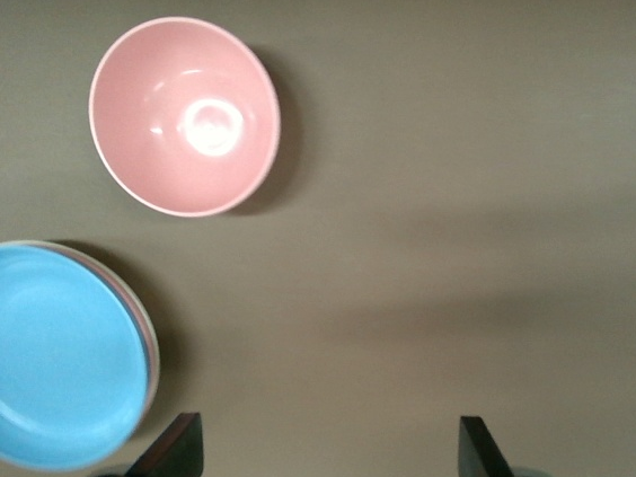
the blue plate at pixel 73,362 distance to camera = 40 cm.
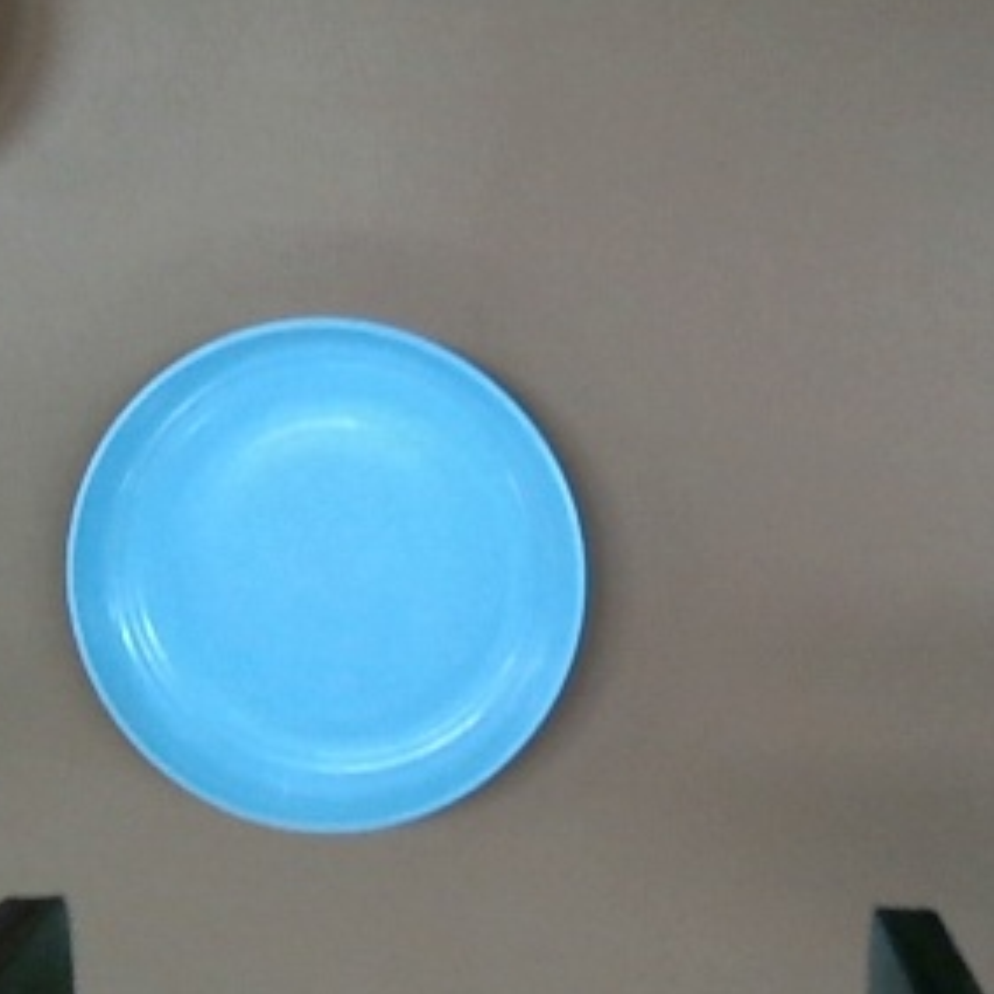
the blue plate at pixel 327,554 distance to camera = 54 cm.
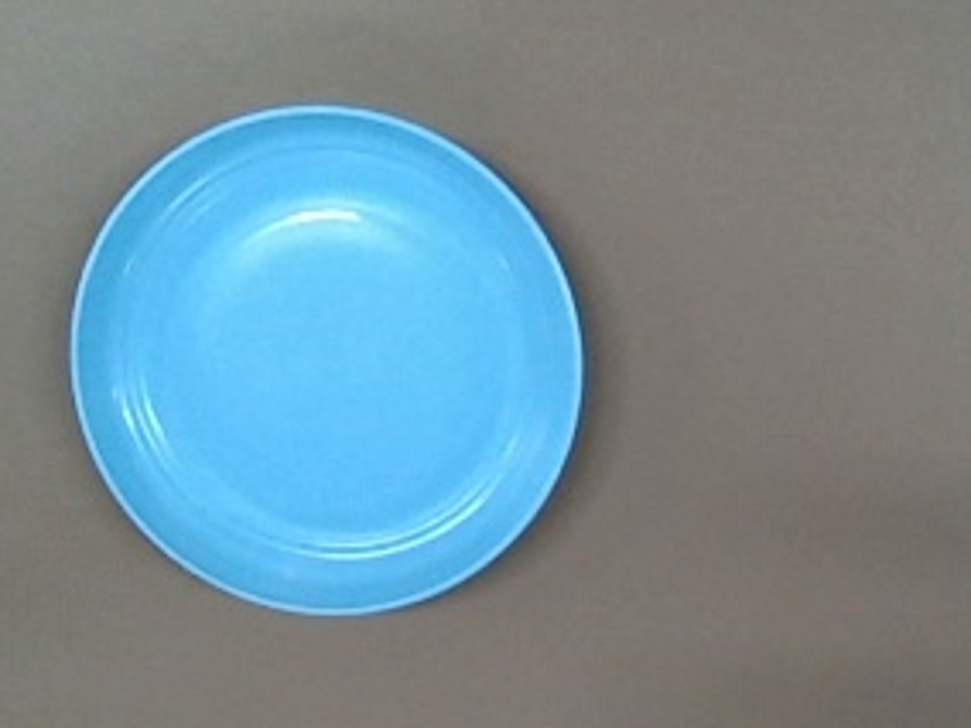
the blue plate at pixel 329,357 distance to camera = 53 cm.
